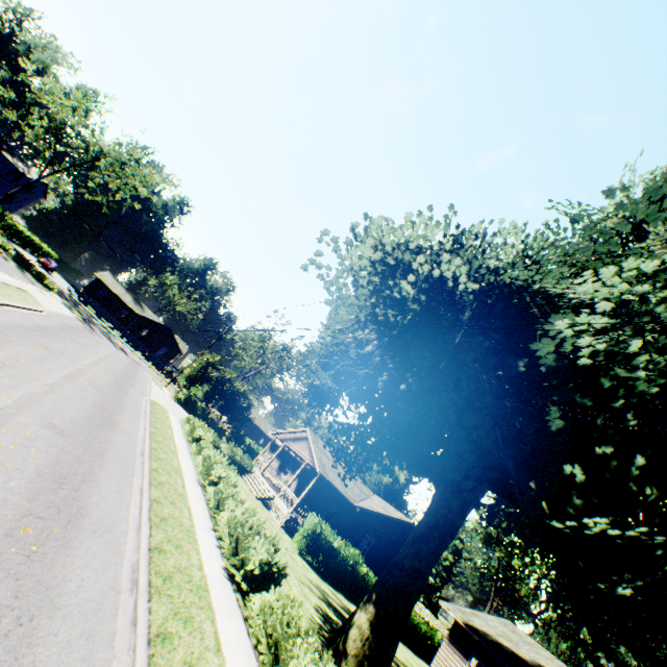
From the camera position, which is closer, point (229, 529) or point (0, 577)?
point (0, 577)

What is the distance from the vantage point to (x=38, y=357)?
13.5 meters

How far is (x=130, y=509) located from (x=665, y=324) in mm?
13926

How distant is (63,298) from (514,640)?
49.1 m

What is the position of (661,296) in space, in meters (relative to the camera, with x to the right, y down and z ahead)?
(7.04, -0.79, 7.16)

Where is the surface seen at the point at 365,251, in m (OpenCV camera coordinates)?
(1.07, -2.75, 11.22)

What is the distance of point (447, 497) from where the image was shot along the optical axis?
44.3 feet

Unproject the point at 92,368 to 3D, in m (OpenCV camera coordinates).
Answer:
(-14.05, 2.03, 19.42)

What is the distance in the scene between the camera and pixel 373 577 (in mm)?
22703

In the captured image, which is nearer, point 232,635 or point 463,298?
point 232,635

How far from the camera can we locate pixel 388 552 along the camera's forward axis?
28.0 m

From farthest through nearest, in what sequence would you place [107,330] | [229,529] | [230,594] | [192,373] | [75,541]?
[107,330], [192,373], [229,529], [230,594], [75,541]

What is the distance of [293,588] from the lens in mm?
14219

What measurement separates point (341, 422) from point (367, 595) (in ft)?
23.3

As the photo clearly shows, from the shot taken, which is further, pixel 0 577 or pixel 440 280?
pixel 440 280

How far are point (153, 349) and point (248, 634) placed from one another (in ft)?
223

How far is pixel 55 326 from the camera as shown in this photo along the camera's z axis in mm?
21344

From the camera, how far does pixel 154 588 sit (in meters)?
6.80

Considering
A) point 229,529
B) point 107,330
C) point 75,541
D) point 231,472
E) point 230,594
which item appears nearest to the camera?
point 75,541

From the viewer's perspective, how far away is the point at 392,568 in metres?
12.5

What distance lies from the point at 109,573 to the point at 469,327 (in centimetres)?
1095

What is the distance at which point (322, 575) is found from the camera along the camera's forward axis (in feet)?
68.4

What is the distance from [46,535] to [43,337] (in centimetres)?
1494
